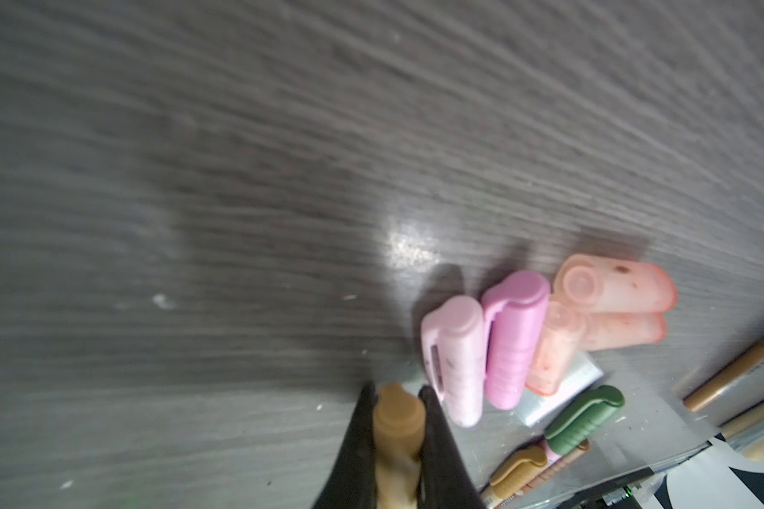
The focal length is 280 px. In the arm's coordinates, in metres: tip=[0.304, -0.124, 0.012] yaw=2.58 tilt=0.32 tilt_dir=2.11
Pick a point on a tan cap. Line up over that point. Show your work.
Tan cap: at (398, 423)
Going straight down, the gripper lands at: (387, 389)
Error right in the picture: about -0.003 m
Error up in the picture: about 0.022 m (as if seen from straight overhead; perspective puts the point's pixel below the landing spot)
Picture right, in the arm's axes = (cos(yaw), sin(yaw)) = (cos(2.58), sin(2.58)) = (-0.846, 0.533)
Picture up, in the arm's axes = (-sin(yaw), cos(yaw)) = (-0.533, -0.846)
Move = error right * picture right + error up * picture up = -0.003 * (-0.846, 0.533) + 0.022 * (-0.533, -0.846) = (-0.009, -0.020) m
Goal = tip + move = (0.304, -0.124) + (-0.009, -0.020) = (0.295, -0.144) m
Distance to move = sqrt((-0.009)^2 + (-0.020)^2) = 0.022 m
Lined up already (within 0.02 m)? 0.022 >= 0.02, so no
